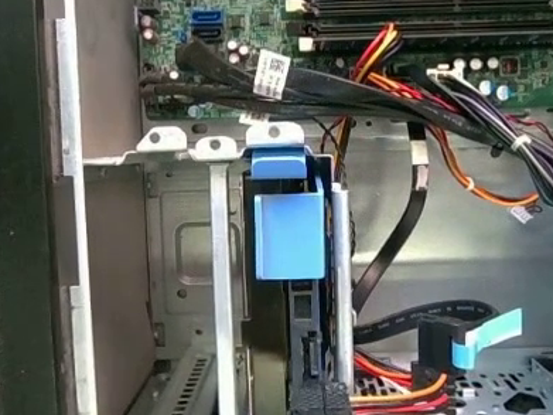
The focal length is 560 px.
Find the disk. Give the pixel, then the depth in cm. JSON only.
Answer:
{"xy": [289, 235], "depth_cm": 17.2}

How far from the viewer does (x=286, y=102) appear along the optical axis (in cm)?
24.4

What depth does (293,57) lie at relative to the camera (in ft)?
0.99

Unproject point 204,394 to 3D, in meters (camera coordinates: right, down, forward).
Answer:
(-0.034, 0.088, 0.269)

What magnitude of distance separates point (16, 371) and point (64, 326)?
1.8cm

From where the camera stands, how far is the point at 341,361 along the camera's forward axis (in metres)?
0.19

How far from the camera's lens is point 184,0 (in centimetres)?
30.1

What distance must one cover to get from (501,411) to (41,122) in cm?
24.7

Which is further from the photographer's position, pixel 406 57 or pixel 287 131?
pixel 406 57

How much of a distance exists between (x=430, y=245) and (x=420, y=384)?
14.3cm

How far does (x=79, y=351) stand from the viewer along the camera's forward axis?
0.17 meters

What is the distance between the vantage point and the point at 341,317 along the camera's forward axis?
184 mm

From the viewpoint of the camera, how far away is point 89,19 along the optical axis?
23.2 cm

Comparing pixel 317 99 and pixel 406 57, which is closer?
pixel 317 99

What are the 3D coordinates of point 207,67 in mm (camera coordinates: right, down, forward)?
(-31, -63, 250)

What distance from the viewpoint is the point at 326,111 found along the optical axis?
24.3 cm

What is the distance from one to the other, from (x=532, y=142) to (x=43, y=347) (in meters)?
0.21

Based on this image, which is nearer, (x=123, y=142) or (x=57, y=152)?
(x=57, y=152)

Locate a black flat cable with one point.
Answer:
(402, 235)
